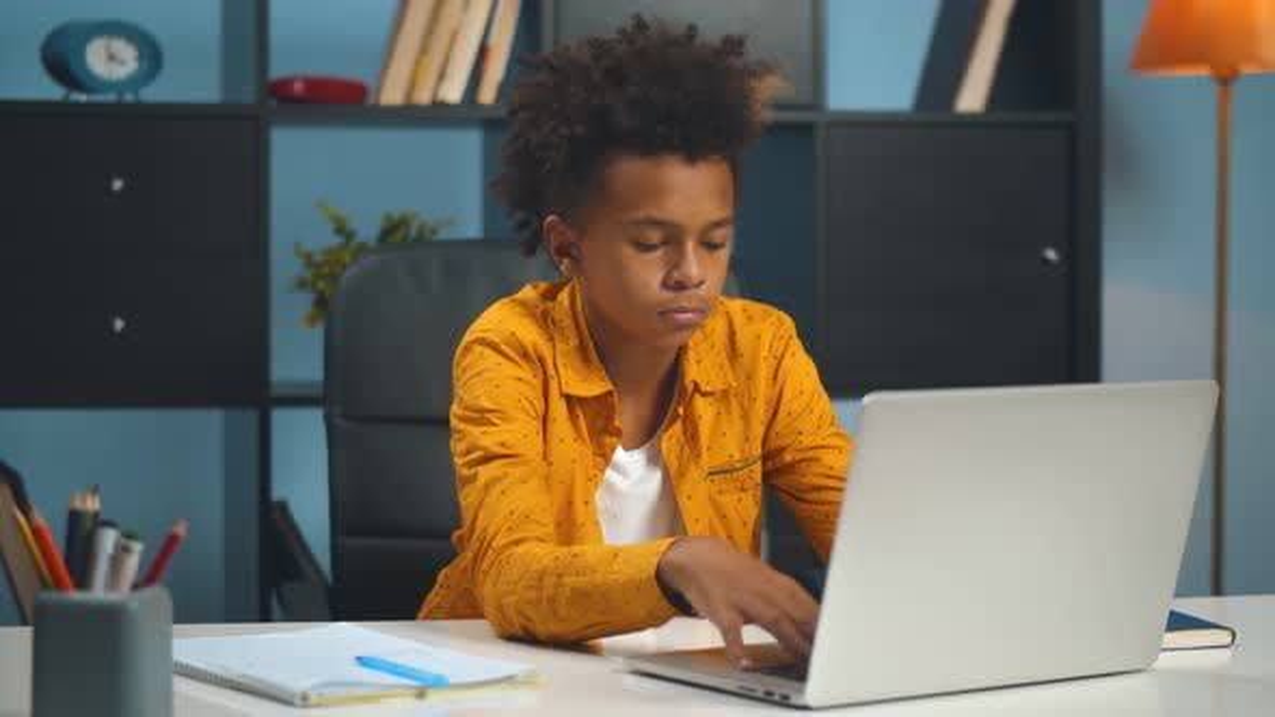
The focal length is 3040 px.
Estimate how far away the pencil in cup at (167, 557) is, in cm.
186.2
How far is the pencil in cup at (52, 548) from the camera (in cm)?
185.1
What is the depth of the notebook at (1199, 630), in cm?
253.9
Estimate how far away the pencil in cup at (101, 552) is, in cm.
182.4
